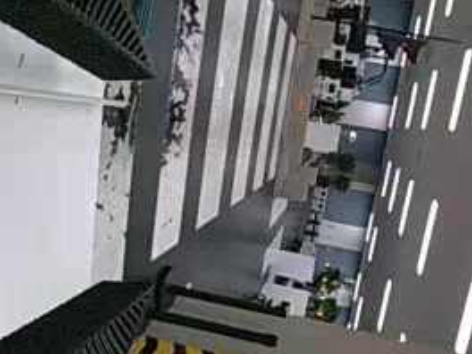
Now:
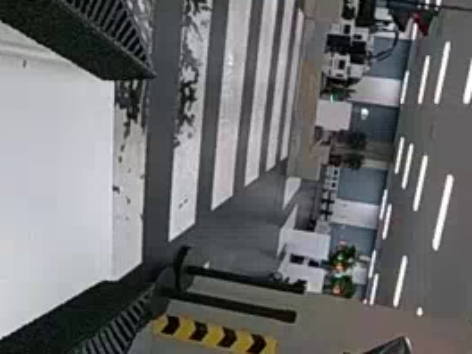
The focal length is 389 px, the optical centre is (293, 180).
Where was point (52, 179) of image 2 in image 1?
[33, 208]
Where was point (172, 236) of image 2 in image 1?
[154, 256]
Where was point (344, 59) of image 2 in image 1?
[334, 83]
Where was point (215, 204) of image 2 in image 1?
[200, 224]
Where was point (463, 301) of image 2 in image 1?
[446, 328]
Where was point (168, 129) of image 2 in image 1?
[156, 148]
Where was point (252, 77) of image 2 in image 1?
[243, 99]
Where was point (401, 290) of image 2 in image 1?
[385, 315]
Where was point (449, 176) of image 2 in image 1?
[434, 201]
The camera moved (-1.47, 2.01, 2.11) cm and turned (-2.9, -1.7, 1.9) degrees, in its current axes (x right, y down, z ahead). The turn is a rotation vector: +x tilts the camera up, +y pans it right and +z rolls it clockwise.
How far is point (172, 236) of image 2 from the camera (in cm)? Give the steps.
Same point in image 1: (154, 256)
Lens distortion: small
With the camera's turn undone = (154, 256) rotated by (2.9, 1.7, -1.9) degrees = (170, 239)
Shift in y = 239 − 236 = 3 px, too small to triangulate
Depth ≈ 256.3 cm
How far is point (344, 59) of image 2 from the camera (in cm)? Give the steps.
Same point in image 1: (334, 83)
Lens distortion: small
With the camera's turn undone = (334, 83) rotated by (2.9, 1.7, -1.9) degrees = (343, 60)
Shift in x = 343 − 344 = -1 px, too small to triangulate
Depth ≈ 869.2 cm
